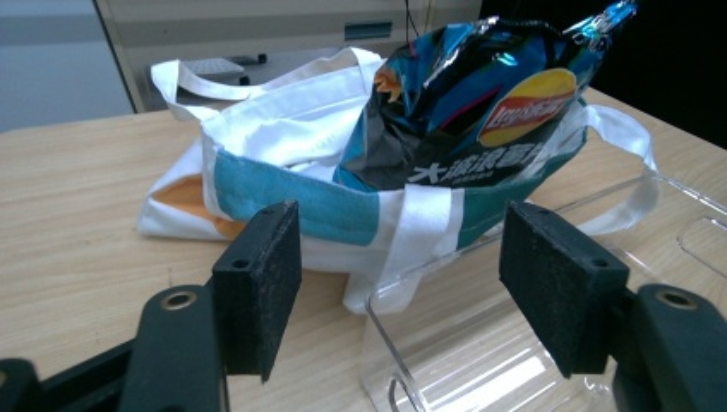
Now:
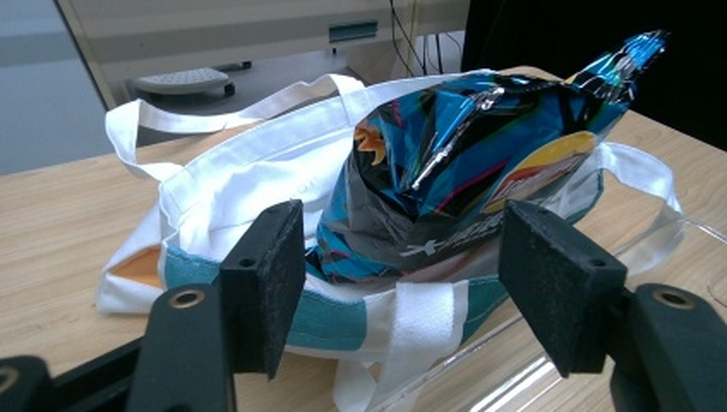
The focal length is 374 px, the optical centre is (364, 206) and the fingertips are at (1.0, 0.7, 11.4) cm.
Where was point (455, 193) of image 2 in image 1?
[455, 115]
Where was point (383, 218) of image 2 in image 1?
[395, 143]
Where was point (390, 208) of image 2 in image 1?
[402, 132]
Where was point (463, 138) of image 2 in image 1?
[463, 58]
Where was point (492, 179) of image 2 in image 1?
[487, 104]
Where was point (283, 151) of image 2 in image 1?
[305, 112]
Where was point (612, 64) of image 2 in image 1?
[594, 23]
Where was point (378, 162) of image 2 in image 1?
[393, 99]
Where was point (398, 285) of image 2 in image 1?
[407, 186]
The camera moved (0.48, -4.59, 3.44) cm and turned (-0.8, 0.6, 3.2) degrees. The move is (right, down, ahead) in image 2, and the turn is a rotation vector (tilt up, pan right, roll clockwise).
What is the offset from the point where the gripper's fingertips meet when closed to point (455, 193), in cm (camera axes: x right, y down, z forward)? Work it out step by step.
Match in image 1: (455, 115)
Lens distortion: small
Without the rotation = (455, 115) rotated by (0.8, -0.6, -3.2) degrees = (446, 105)
Disparity in y = 105 - 193 = -88 px
Pixels from centre = 105 - 206 = -101 px
Depth = (focal length * move down - pixels from centre * move ahead) / disparity = (374 * (-4.59) - (-101) * 3.44) / (-88) = (-1716.66 - (-347.44)) / (-88) = -1369.22 / (-88) = 15.6 cm
Right of the camera = (x - centre x) * depth / focal length = (455 - 364) * 15.6 / 374 = 3.8 cm
Down from the camera = (y - centre y) * depth / focal length = (193 - 206) * 15.6 / 374 = -0.5 cm
From the fingertips = (right, down, depth) - fingertips = (3.8, -0.5, 15.6) - (1.0, 0.7, 11.4) = (2.8, -1.2, 4.2) cm
Between the fingers? no
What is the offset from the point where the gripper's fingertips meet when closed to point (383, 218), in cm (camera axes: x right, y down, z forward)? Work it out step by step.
Match in image 1: (395, 143)
Lens distortion: small
Without the rotation = (395, 143) rotated by (0.8, -0.6, -3.2) degrees = (387, 136)
Disparity in y = 136 - 218 = -82 px
Pixels from centre = 136 - 206 = -70 px
Depth = (focal length * move down - pixels from centre * move ahead) / disparity = (374 * (-4.59) - (-70) * 3.44) / (-82) = (-1716.66 - (-240.8)) / (-82) = -1475.86 / (-82) = 18.0 cm
Right of the camera = (x - centre x) * depth / focal length = (383 - 364) * 18.0 / 374 = 0.9 cm
Down from the camera = (y - centre y) * depth / focal length = (218 - 206) * 18.0 / 374 = 0.6 cm
From the fingertips = (right, down, depth) - fingertips = (0.9, 0.6, 18.0) - (1.0, 0.7, 11.4) = (-0.1, -0.1, 6.6) cm
Between the fingers? no
